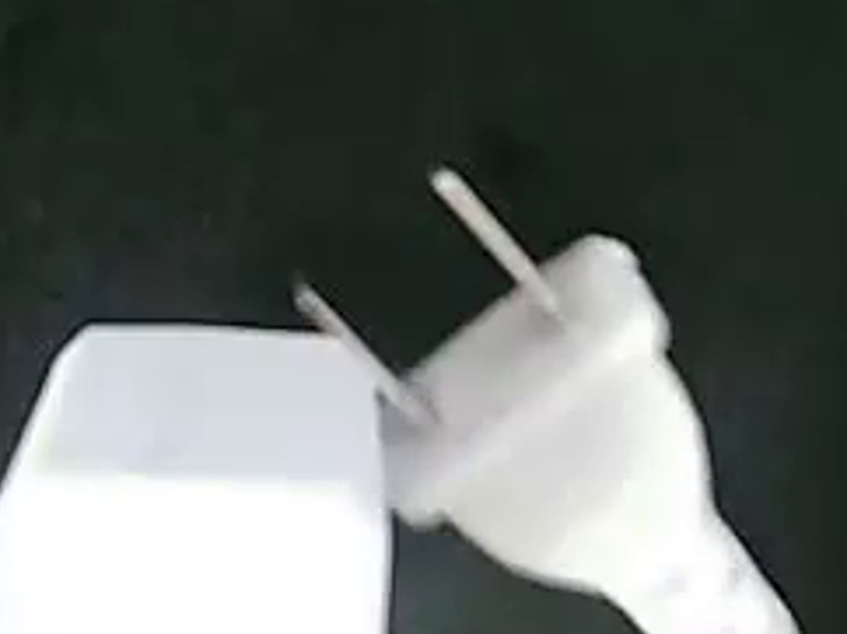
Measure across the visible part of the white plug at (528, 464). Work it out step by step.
Physical size: about 2.4 cm
Edge pixels: (412, 520), (684, 391)
Apparent size = sqrt((684 - 412)^2 + (520 - 391)^2) = 301 px
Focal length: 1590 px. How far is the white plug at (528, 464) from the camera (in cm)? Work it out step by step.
Depth = focal length * physical size / apparent size = 1590 * 2.4 / 301 = 12.7 cm
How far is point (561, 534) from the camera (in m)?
0.125
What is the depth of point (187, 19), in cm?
11.5
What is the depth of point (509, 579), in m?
0.134
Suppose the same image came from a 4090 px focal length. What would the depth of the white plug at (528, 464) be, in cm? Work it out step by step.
Depth = focal length * physical size / apparent size = 4090 * 2.4 / 301 = 32.6 cm
